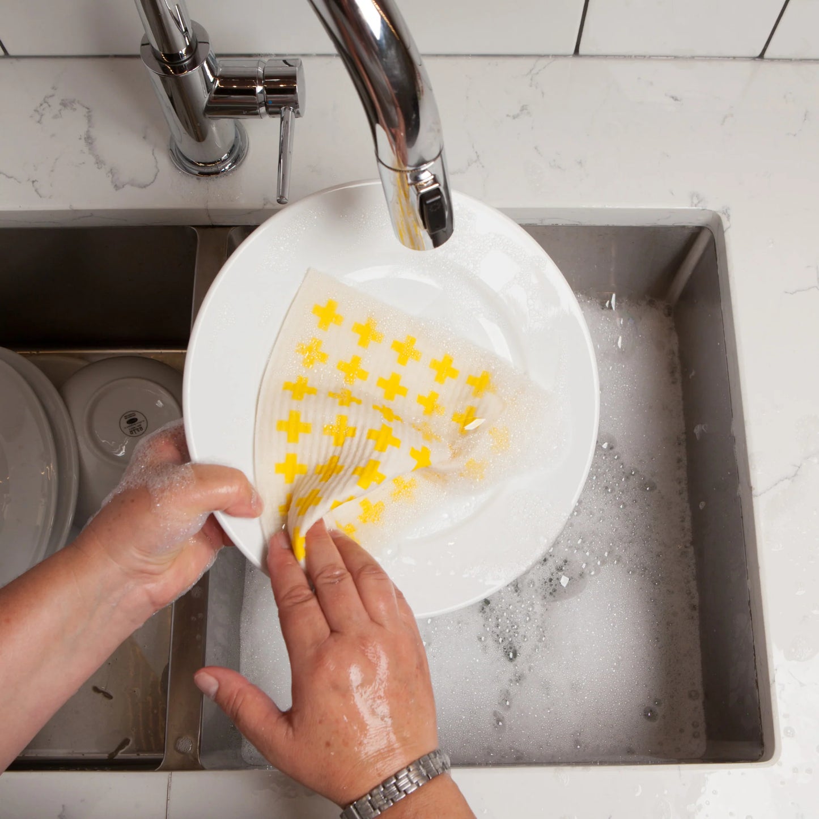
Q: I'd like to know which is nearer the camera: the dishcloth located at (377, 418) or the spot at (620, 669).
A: dishcloth located at (377, 418)
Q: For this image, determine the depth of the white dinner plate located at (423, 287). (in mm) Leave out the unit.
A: 671
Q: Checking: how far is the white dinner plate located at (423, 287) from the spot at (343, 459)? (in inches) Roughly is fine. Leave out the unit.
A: 5
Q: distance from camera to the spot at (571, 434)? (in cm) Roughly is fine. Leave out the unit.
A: 64
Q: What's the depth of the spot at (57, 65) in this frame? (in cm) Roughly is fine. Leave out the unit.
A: 75
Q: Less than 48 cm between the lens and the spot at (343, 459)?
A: no
